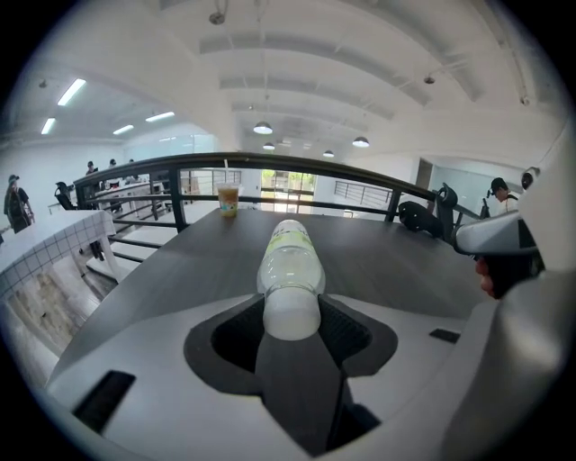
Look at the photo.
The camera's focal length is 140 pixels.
Operator: Which is farther out, pixel (361,131) or the brownish drink seen at (229,198)?
[A] pixel (361,131)
[B] the brownish drink seen at (229,198)
Robot: [A]
Operator: Range to the dark railing seen at (360,179)?
[A] 10.6cm
[B] 72.5cm
[C] 38.1cm
[D] 20.1cm
Robot: [B]
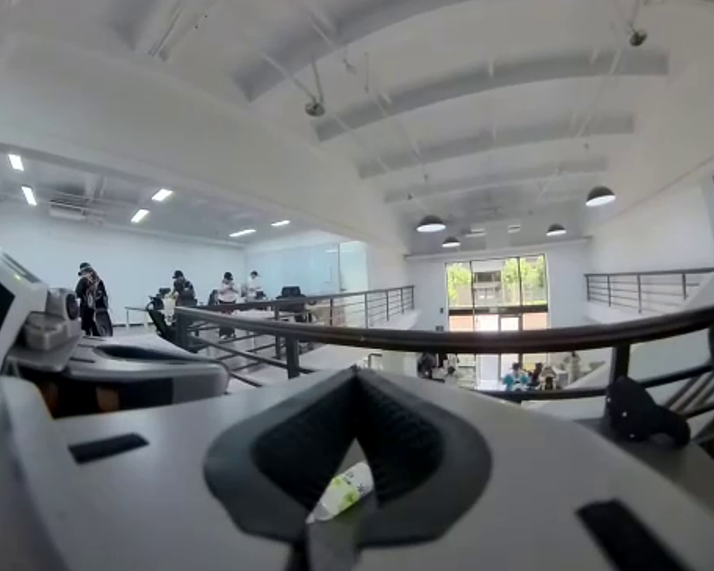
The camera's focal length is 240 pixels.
Operator: Which is farther out, pixel (509,66) or pixel (425,158)?
[A] pixel (425,158)
[B] pixel (509,66)
Robot: [A]
Operator: Range to pixel (191,125)?
[A] 183.8cm
[B] 89.4cm
[C] 43.5cm
Robot: [A]
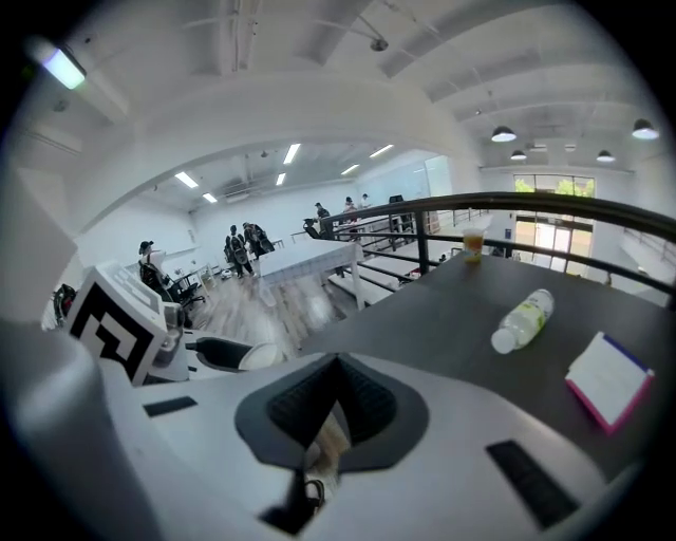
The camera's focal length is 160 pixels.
Operator: Which is farther out, pixel (386,314) or pixel (402,327)?
[A] pixel (402,327)
[B] pixel (386,314)
Robot: [B]
Operator: Range to the distant drink cup seen at (473,245)?
[A] 50.6cm
[B] 33.6cm
Robot: [A]
